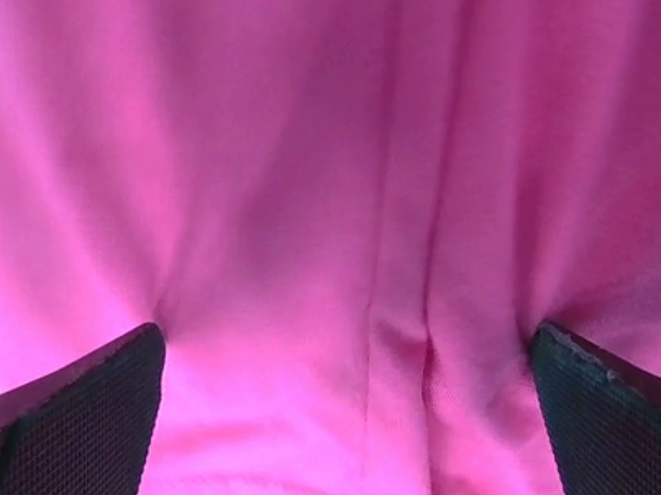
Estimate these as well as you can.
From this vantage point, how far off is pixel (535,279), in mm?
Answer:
134 mm
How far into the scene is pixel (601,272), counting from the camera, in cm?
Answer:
13.1 cm
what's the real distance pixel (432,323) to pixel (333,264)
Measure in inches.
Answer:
1.0 in
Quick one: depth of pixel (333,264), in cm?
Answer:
13.9 cm
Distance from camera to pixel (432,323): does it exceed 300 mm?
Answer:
no
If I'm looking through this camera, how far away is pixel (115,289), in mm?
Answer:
151 mm
